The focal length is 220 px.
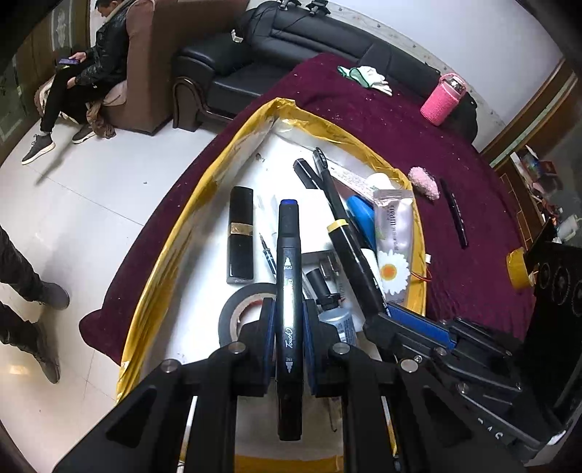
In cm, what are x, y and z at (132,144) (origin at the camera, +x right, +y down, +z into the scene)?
(-97.3, -63.3, 103.8)

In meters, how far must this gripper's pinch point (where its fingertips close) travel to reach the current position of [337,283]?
0.04

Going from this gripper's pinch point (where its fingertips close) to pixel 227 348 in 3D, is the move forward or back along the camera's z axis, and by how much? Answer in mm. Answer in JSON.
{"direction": "back", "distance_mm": 52}

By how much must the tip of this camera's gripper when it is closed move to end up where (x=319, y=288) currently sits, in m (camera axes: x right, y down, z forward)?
(0.022, -0.005, 0.024)

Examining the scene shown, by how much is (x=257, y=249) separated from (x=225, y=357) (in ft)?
0.33

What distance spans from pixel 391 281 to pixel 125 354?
7.11 inches

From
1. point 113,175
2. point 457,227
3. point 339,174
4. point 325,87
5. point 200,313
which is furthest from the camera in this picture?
point 113,175

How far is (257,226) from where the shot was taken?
17.5 centimetres

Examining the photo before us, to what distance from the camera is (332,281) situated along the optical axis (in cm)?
16.2

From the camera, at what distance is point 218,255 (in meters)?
0.15

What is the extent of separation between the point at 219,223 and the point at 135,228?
3.214ft

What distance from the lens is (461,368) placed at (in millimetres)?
71

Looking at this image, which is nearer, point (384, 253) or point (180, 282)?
point (180, 282)

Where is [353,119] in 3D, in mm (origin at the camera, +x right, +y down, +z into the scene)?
(109, -216, 329)

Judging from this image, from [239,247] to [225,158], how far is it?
0.202 feet

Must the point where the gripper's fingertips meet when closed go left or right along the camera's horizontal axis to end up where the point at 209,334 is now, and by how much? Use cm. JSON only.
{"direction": "left", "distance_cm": 5.1}

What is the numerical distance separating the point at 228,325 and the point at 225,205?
0.301 ft

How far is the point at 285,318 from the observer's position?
0.362 ft

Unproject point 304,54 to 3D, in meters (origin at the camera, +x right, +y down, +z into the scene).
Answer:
(0.093, -1.188, 1.007)

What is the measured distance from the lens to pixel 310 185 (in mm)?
206

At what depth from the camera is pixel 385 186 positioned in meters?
0.22

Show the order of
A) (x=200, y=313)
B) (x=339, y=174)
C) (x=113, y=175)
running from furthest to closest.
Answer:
(x=113, y=175) → (x=339, y=174) → (x=200, y=313)

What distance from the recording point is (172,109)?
109.3 cm

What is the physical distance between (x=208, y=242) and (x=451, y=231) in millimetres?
344

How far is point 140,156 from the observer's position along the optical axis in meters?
1.02

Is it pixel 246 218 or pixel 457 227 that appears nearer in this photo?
pixel 246 218

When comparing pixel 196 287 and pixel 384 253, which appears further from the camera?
pixel 384 253
